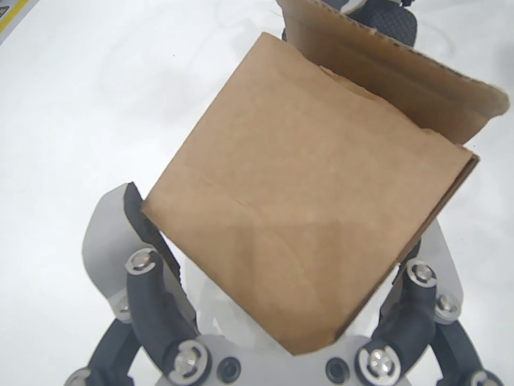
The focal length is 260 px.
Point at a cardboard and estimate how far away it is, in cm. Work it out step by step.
Position in the image: (305, 182)
Opposite edges: (206, 111), (419, 236)
Size in pixels = √((419 - 206)² + (236 - 111)²) = 247 px
Real size ≈ 8.9 cm
Distance from the camera = focal length × real size / size in pixels = 260 × 8.9 / 247 = 9.4 cm
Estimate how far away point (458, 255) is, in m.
0.159
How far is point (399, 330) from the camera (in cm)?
6.8
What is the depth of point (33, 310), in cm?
14.5
